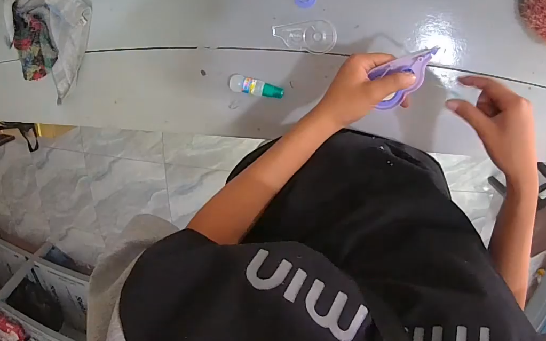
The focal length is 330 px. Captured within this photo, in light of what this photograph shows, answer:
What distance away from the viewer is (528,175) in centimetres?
24.4

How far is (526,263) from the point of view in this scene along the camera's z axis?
0.879 feet

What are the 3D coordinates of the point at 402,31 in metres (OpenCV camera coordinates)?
(0.174, -0.194, 0.400)

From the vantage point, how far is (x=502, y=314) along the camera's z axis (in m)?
0.17

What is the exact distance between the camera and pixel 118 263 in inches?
10.46

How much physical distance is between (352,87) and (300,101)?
158 mm

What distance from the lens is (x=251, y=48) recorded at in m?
0.44

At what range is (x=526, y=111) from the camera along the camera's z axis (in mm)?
240

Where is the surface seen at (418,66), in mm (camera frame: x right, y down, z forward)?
(148, -108, 305)

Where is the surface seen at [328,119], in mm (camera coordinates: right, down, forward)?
(56, -52, 328)

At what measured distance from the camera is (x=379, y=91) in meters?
0.29

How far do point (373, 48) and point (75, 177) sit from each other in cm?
179.9

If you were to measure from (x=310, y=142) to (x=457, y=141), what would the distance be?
269 millimetres

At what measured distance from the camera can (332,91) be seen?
1.073 ft

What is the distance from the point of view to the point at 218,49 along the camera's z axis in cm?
45.4
